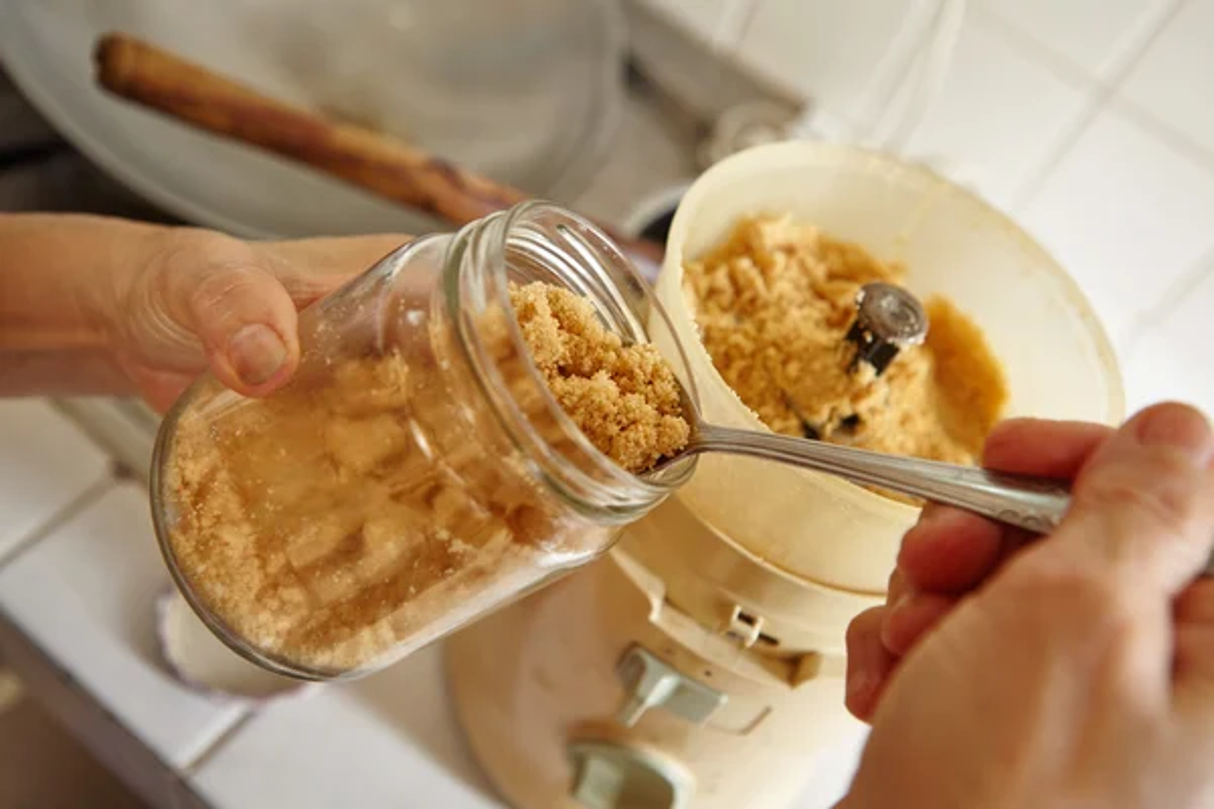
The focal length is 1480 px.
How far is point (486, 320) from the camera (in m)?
0.313
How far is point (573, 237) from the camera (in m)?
0.364
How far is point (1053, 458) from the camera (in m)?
0.322
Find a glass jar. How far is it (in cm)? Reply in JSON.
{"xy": [403, 458], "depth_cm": 32.6}
